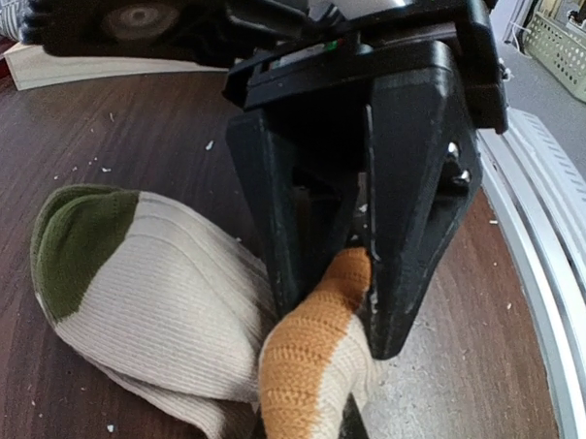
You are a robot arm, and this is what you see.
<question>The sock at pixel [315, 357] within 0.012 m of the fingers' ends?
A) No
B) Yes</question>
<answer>A</answer>
